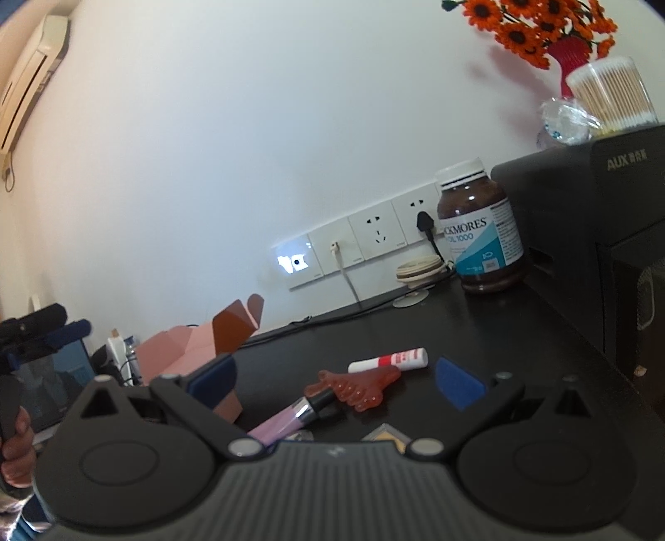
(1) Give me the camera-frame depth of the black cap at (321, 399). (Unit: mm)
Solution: 263 mm
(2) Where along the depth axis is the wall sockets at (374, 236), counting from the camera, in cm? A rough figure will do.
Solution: 56 cm
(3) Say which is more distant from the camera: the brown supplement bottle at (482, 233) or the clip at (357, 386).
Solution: the brown supplement bottle
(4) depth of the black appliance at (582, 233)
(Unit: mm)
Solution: 221 mm
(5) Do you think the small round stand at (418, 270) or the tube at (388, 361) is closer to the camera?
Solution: the tube
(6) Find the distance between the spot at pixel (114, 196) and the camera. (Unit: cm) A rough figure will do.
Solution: 70 cm
